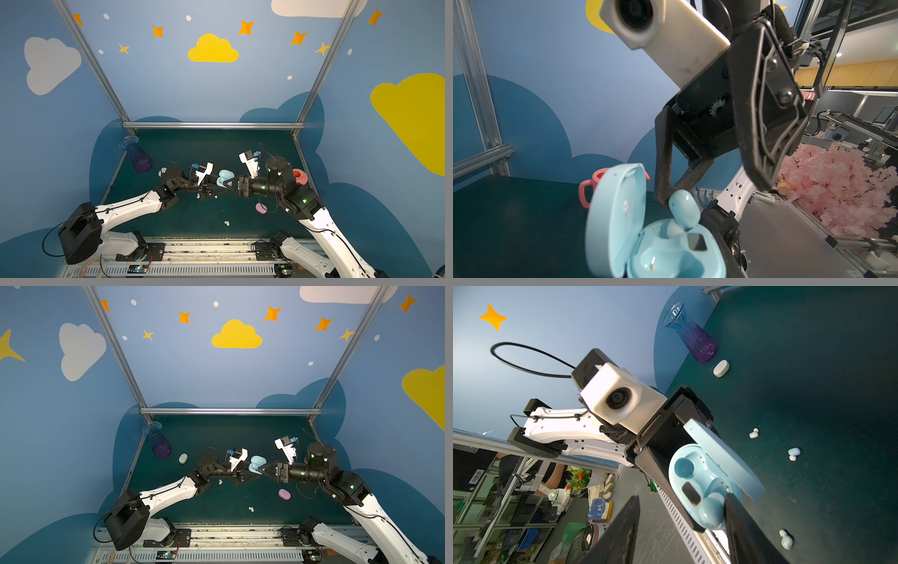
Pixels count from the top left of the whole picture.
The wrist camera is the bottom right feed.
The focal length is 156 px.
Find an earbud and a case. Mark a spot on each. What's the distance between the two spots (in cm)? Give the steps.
Earbud: pixel (711, 514), depth ≈ 9.1 cm
Case: pixel (684, 468), depth ≈ 11.5 cm
Gap across the image ≈ 2.3 cm
Depth gap = 11.5 - 9.1 = 2.4 cm
Distance = sqrt(gap across the image^2 + depth gap^2) = sqrt(2.3^2 + 2.4^2) = 3.3 cm
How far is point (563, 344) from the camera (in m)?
0.578
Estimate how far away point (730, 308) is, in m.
0.686
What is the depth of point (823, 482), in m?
0.291
